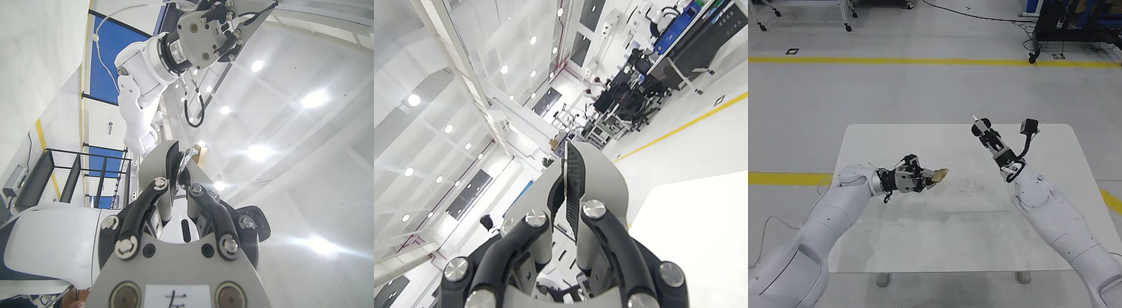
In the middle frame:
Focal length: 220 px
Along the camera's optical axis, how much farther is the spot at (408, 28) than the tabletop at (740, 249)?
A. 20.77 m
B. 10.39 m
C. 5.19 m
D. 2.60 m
D. 2.60 m
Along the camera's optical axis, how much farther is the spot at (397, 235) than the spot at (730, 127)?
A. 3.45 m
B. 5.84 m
A. 3.45 m
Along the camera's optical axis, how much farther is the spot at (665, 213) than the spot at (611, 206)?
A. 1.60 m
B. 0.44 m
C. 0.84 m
B. 0.44 m
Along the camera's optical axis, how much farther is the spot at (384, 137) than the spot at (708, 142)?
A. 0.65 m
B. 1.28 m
B. 1.28 m
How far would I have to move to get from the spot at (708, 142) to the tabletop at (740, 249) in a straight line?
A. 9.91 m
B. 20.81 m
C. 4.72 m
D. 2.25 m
D. 2.25 m
